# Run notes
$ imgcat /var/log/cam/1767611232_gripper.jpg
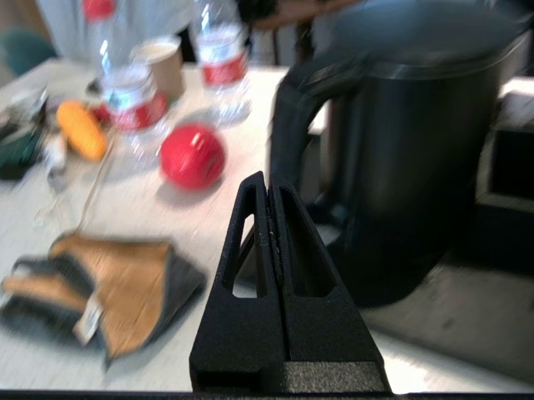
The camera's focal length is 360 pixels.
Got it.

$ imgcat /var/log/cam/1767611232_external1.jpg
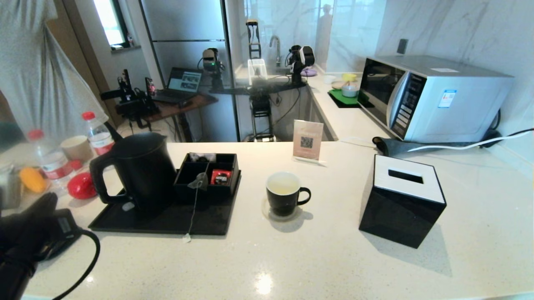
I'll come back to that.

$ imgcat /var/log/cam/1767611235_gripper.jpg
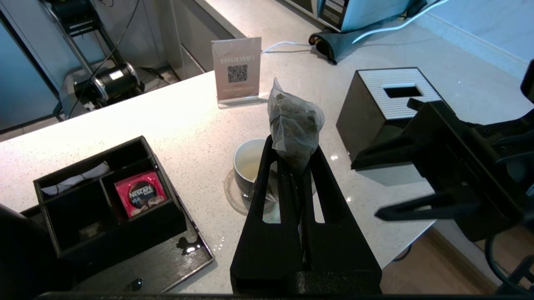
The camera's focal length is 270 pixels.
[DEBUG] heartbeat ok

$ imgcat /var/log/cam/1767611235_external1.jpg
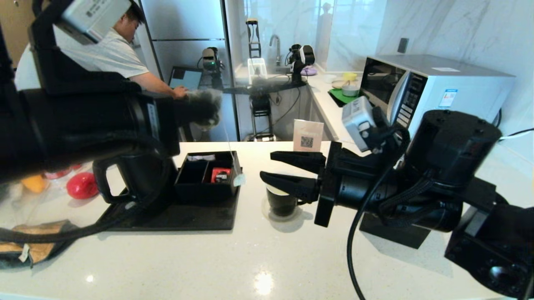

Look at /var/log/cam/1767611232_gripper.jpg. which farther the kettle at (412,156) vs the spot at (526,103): the spot at (526,103)
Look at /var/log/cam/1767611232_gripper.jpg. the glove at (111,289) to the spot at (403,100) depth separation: 64mm
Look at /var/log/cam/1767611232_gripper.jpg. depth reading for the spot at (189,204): 425mm
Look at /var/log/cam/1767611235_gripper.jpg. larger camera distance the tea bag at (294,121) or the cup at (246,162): the cup
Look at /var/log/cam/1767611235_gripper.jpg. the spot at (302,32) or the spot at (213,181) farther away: the spot at (302,32)
